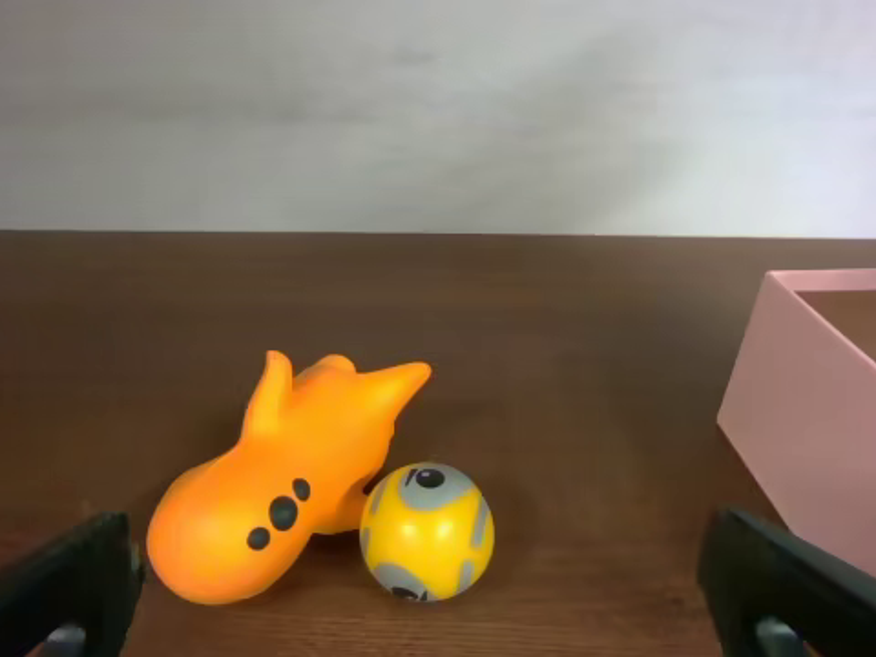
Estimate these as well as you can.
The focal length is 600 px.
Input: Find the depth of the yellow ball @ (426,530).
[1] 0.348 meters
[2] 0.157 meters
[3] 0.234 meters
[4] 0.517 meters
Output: 3
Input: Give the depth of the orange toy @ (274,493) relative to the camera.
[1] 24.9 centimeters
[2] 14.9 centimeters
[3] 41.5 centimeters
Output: 1
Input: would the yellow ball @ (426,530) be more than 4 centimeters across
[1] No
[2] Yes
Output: 2
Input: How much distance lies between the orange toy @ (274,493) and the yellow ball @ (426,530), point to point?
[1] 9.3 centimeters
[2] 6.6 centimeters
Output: 2
